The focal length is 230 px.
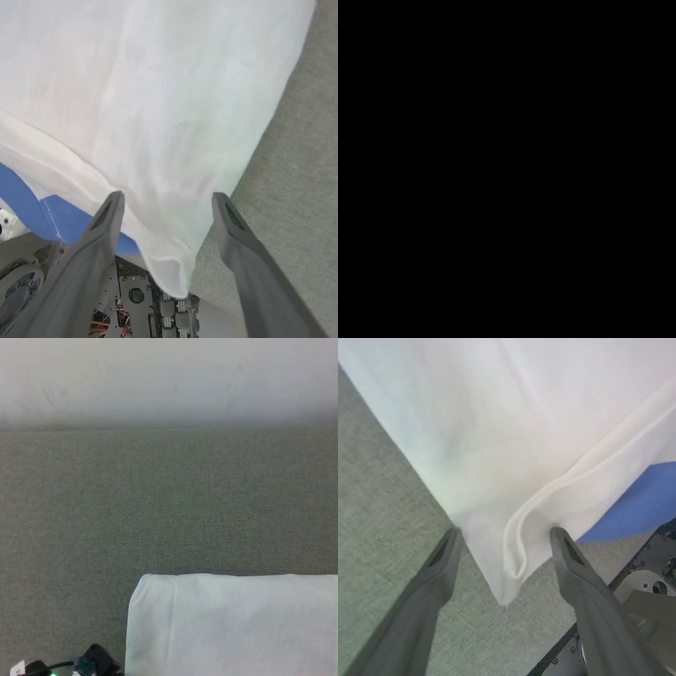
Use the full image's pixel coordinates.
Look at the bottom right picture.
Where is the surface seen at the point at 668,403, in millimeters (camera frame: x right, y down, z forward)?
(93, -60, 126)

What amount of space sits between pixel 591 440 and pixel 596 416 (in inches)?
0.54

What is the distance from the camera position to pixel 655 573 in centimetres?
29.9

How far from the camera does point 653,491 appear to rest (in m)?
0.130

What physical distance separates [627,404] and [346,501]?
0.499 ft

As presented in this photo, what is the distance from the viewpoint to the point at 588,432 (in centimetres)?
12.2

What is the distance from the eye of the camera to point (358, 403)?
0.101m

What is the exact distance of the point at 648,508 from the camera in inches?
5.14

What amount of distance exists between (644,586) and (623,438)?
25.2cm

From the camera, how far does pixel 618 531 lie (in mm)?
132

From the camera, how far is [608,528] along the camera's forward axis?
13.0 centimetres

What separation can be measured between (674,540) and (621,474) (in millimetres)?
287

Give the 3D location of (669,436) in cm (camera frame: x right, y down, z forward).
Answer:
(9.6, -4.2, 13.0)

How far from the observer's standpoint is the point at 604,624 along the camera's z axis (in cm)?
6.0

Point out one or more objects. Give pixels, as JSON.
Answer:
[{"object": "blue sleeve", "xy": [667, 493]}]
